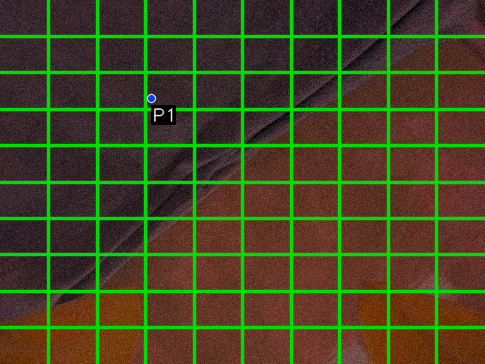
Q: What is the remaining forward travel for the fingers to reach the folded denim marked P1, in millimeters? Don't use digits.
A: seventy-eight millimetres
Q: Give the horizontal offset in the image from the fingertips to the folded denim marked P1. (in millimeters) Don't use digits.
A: forty-seven millimetres to the left
